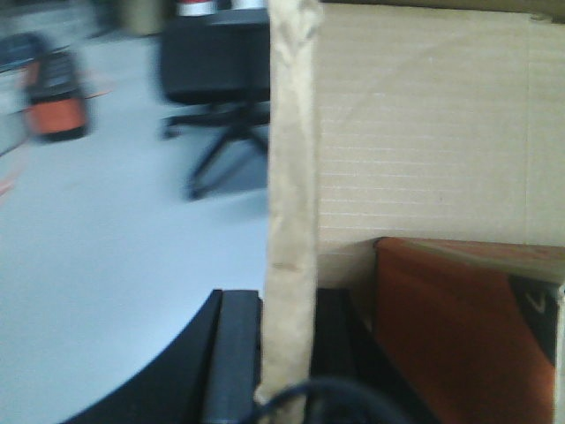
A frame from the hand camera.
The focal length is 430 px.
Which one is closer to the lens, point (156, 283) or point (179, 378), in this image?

point (179, 378)

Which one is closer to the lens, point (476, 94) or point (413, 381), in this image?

point (413, 381)

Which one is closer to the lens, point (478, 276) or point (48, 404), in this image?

point (478, 276)

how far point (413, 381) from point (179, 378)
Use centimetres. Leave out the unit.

18.4

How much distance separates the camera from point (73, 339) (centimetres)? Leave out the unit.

115.1

